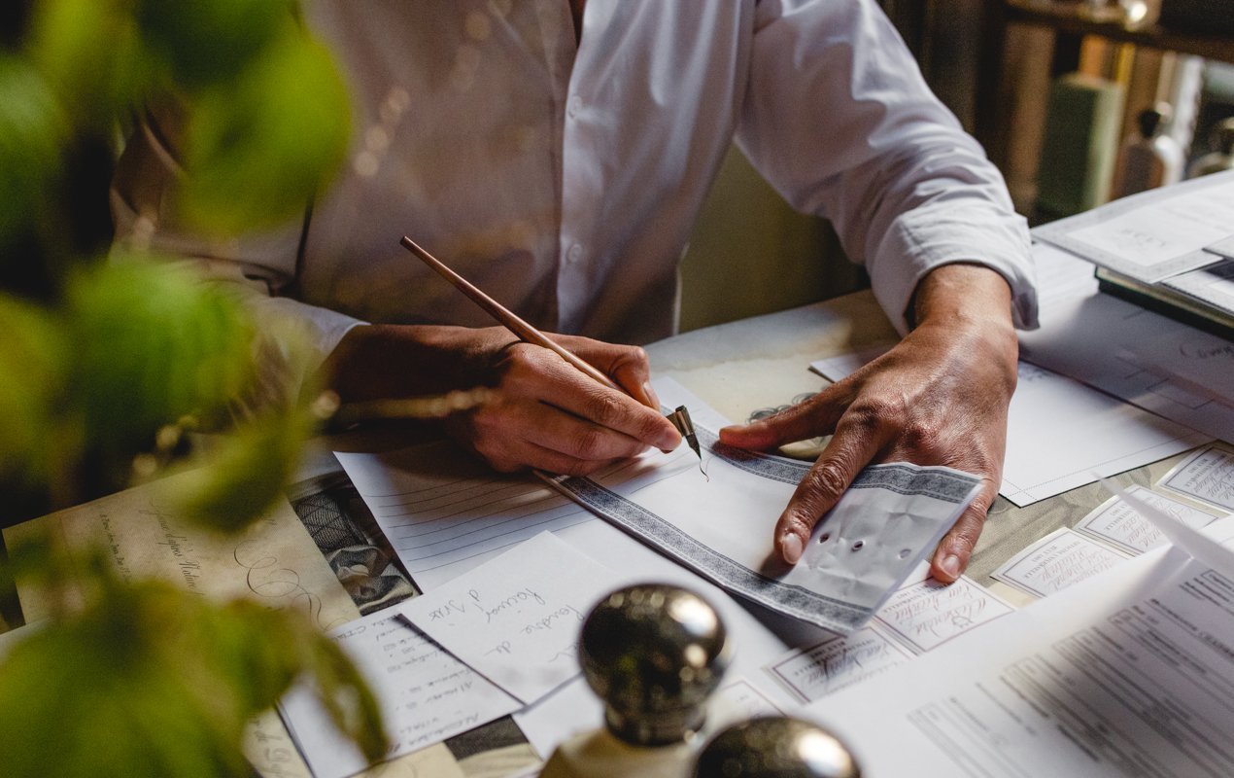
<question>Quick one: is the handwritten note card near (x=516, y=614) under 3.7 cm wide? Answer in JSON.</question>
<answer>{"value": false}</answer>
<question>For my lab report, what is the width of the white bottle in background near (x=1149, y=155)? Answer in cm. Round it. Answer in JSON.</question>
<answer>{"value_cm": 6}</answer>
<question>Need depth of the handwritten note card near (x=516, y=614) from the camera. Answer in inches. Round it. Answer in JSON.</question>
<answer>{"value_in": 24}</answer>
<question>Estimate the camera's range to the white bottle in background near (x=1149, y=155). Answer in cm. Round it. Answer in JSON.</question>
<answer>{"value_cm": 122}</answer>
